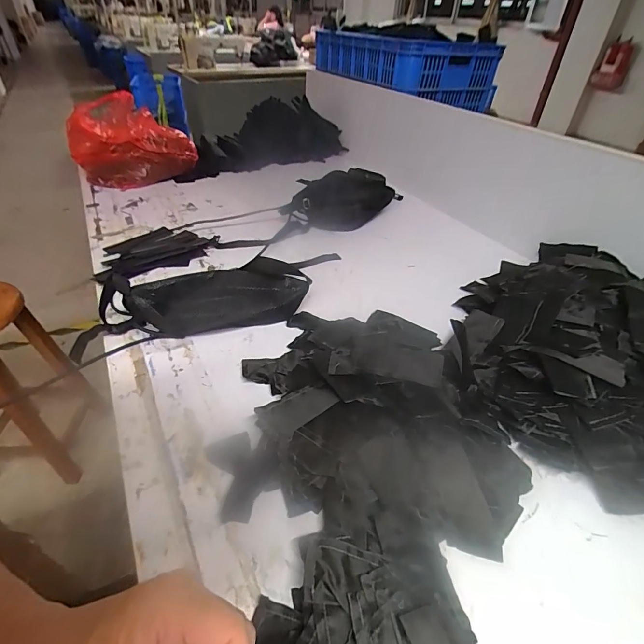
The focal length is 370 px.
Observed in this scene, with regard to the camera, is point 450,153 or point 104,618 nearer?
point 104,618

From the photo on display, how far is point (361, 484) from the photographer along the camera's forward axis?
38.5cm

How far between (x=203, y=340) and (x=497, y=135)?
0.857 meters

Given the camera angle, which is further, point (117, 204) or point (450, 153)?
point (450, 153)

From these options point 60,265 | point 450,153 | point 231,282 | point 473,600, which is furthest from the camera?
point 60,265

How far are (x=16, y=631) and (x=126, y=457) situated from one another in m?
0.283

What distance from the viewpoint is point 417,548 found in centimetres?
35.4

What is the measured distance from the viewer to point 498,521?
0.387 metres

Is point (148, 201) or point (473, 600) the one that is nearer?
point (473, 600)

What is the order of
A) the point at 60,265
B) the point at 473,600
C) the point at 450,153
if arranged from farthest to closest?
the point at 60,265
the point at 450,153
the point at 473,600

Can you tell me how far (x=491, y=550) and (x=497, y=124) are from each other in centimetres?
90.0

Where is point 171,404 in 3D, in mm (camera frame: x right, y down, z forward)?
(-206, 114, 506)

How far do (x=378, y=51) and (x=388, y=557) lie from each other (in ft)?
4.337

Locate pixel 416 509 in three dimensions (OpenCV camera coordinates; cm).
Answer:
(9.6, 18.9, 37.3)

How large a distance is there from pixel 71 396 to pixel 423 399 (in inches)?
51.78

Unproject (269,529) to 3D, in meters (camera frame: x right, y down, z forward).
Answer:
(-0.054, 0.216, 0.383)

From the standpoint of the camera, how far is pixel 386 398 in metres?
0.444

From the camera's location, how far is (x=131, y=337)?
60.3cm

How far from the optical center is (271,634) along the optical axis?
318 mm

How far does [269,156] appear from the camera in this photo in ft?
4.155

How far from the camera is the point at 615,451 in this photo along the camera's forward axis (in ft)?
1.390

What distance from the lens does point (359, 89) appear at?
4.246 ft

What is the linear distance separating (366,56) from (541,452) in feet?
4.283
